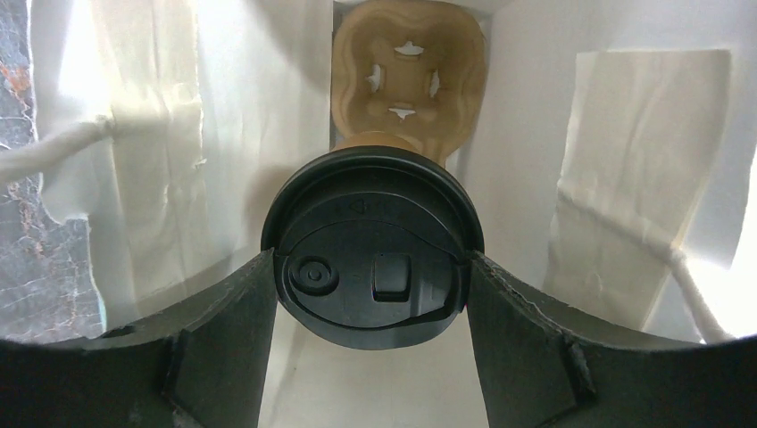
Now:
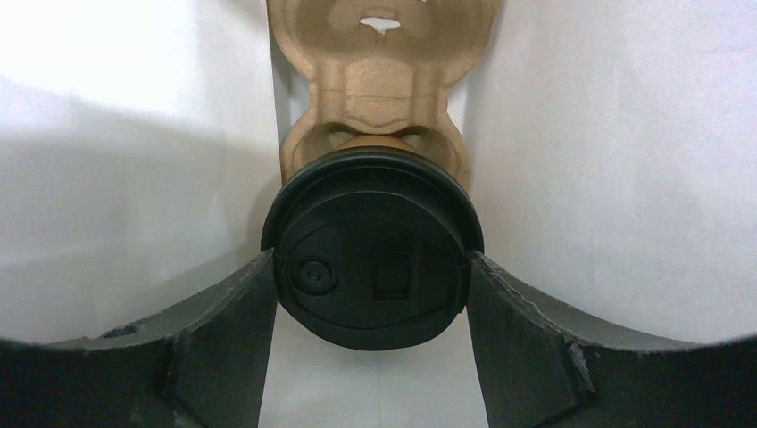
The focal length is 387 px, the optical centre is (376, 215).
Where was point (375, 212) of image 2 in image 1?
moved
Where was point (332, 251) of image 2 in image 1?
moved
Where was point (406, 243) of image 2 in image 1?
moved
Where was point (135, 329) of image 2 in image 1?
on the gripper
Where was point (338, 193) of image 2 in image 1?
moved
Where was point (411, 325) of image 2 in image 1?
moved
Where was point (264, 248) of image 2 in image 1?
on the gripper
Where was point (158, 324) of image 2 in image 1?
on the gripper
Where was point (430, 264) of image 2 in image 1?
moved
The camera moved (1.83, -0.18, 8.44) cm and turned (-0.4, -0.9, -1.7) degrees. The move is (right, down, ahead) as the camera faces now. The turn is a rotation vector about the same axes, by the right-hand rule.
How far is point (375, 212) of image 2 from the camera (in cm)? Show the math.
Same point in image 1: it moved, so can't triangulate
Depth ≈ 13.2 cm
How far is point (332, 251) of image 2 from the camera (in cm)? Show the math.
Same point in image 1: it moved, so can't triangulate
Depth ≈ 13.7 cm
